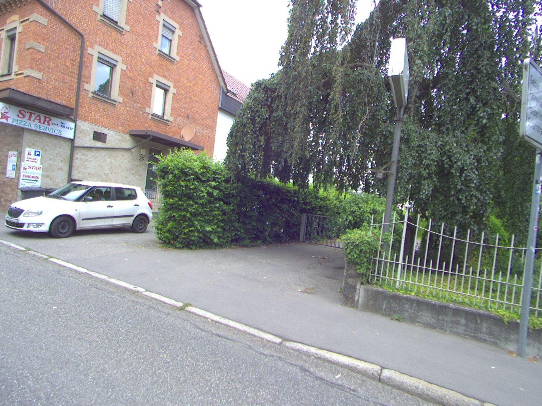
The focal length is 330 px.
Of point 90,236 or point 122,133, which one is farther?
point 122,133

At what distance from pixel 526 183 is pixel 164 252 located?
9071mm

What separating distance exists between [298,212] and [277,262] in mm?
5408

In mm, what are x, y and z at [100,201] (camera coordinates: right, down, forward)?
(-4935, -38, 9609)

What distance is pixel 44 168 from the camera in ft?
40.0

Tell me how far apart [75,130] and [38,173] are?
2.14 metres

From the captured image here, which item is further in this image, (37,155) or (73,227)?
(37,155)

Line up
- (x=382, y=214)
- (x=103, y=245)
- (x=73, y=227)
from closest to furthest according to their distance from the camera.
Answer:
(x=382, y=214) < (x=103, y=245) < (x=73, y=227)

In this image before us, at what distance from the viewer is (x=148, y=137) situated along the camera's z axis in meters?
15.6

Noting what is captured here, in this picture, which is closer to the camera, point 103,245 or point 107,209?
point 103,245

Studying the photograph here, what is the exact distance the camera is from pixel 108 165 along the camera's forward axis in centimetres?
1435

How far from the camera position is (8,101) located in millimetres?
11086

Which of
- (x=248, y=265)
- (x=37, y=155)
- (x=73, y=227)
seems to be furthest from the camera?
(x=37, y=155)

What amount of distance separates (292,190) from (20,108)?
32.8 ft

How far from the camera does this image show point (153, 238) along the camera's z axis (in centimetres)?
1002

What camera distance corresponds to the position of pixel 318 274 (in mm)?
7978

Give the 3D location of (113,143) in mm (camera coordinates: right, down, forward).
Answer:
(-6838, -2456, 14486)

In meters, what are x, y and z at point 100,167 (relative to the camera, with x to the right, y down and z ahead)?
(-7.19, -1.42, 14.03)

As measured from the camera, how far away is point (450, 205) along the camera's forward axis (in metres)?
7.88

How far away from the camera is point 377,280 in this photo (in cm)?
626

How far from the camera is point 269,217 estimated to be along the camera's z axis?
12073mm

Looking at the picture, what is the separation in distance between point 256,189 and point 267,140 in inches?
74.4

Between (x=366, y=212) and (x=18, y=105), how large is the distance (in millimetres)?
12258
